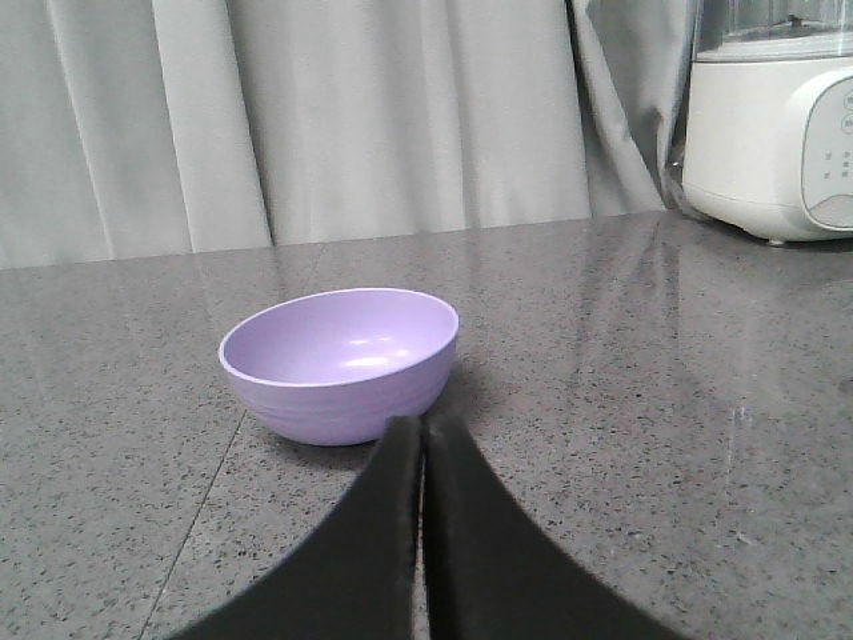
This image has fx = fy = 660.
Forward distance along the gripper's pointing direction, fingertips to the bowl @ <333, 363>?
Looks like 0.278 m.
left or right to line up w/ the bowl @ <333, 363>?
It's left for the bowl @ <333, 363>.
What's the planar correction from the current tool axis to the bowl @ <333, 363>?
Move 0.054 m left and 0.118 m down.
